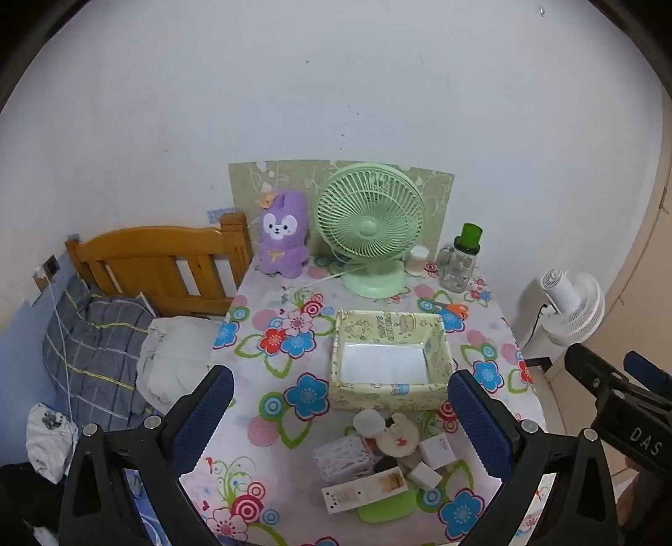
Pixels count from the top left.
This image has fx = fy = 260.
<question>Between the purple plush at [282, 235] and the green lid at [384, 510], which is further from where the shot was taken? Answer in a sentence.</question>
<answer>For the green lid at [384, 510] versus the purple plush at [282, 235], the deeper object is the purple plush.</answer>
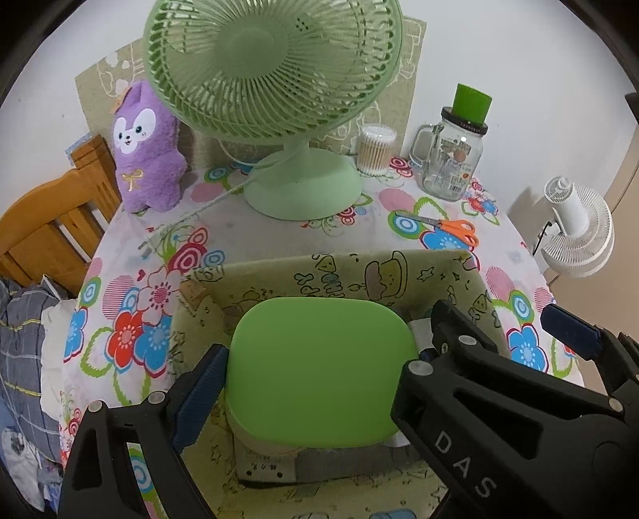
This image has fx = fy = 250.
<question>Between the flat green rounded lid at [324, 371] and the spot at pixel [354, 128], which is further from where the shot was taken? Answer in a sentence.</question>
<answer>For the spot at pixel [354, 128] versus the flat green rounded lid at [324, 371], the deeper object is the spot at pixel [354, 128].</answer>
